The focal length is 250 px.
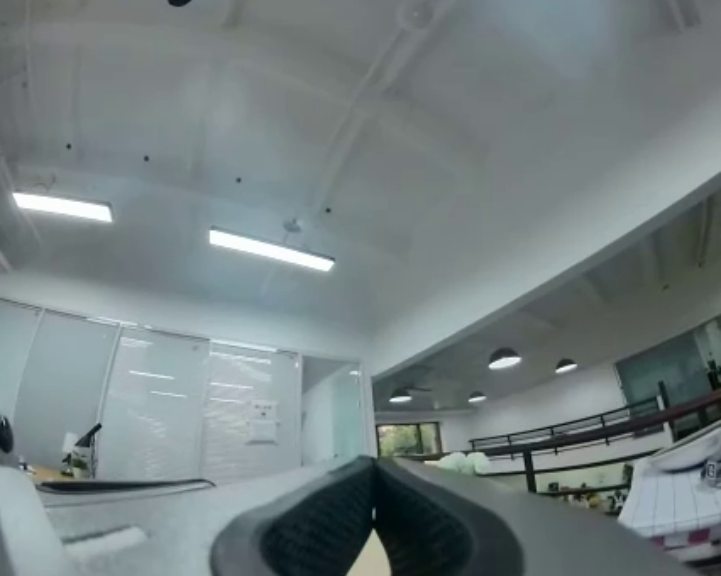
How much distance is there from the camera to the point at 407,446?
7.163 m

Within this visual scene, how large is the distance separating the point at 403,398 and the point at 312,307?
329.3 centimetres

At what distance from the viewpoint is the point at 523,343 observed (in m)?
6.259

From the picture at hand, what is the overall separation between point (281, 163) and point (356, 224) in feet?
3.918

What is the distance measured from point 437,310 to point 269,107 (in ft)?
8.929

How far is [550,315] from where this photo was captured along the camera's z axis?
209.14 inches

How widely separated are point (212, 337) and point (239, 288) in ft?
2.845

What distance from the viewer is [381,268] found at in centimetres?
394.9

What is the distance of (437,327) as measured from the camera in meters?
2.790

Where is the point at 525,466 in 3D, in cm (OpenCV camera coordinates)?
(130.8, 137.3, 147.5)

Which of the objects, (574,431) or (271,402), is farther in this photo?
(574,431)

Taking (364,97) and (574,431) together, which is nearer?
(364,97)

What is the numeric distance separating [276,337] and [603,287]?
677.4 cm

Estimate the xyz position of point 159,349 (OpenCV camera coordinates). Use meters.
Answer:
(-2.369, 0.641, 2.536)

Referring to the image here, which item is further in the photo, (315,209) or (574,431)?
(574,431)

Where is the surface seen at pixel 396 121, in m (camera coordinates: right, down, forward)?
(0.337, -1.663, 2.360)

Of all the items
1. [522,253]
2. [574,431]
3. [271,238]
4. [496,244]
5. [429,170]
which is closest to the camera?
[522,253]

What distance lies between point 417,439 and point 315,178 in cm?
803.9

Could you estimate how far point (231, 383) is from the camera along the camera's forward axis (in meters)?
2.713

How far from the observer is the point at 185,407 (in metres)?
2.325

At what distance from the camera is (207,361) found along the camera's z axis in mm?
2722

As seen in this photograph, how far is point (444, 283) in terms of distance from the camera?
287.8 centimetres

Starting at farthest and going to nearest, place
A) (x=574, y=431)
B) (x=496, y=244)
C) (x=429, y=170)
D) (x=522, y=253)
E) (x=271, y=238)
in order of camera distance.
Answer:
(x=574, y=431) → (x=271, y=238) → (x=429, y=170) → (x=496, y=244) → (x=522, y=253)
